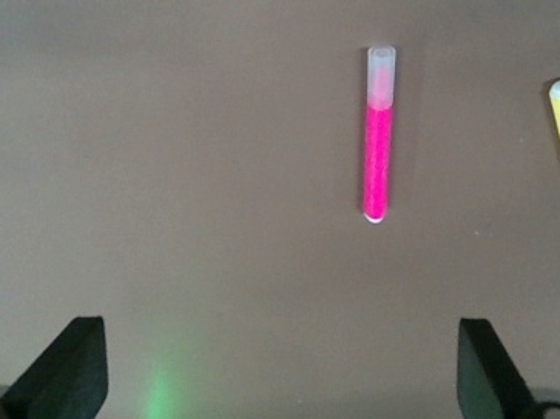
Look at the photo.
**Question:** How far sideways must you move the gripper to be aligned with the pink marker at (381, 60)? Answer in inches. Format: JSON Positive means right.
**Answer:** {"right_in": 1.8}

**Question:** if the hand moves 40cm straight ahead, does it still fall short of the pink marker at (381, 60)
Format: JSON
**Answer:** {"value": false}

